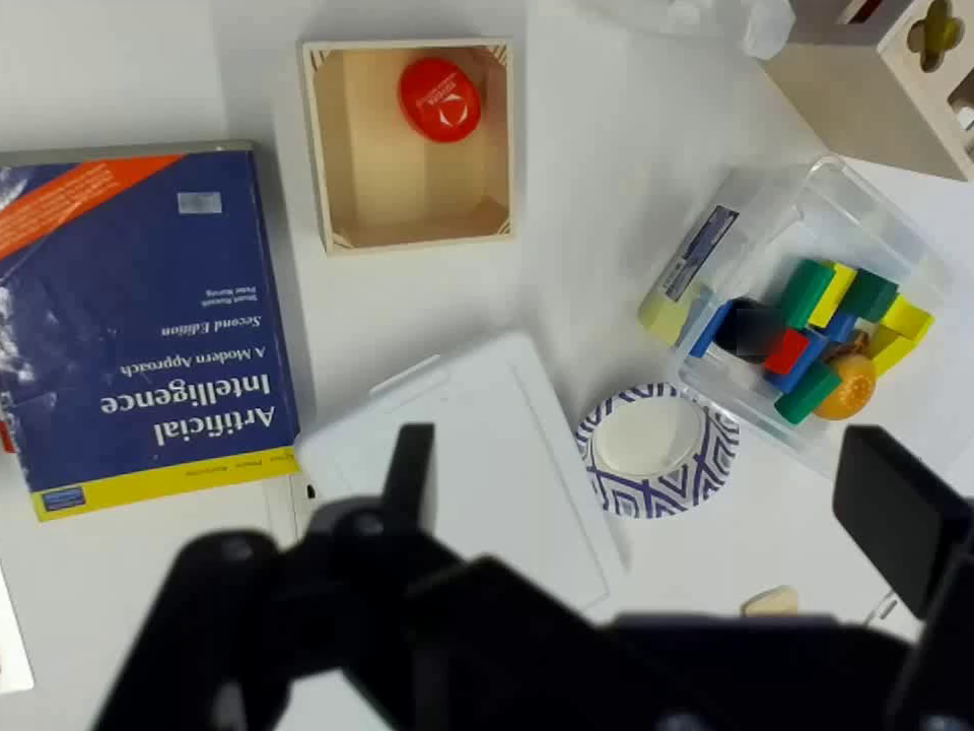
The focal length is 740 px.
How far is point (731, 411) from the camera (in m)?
0.644
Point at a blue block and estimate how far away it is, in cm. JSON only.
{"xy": [710, 329], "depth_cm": 64.3}
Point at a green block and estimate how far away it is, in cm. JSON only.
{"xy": [803, 292], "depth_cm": 67.0}
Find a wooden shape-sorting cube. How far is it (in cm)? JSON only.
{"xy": [905, 113], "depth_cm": 50.9}
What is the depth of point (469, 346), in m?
0.573
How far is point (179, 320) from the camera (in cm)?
49.9
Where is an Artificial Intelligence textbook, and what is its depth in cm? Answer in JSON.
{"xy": [119, 335], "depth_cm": 49.1}
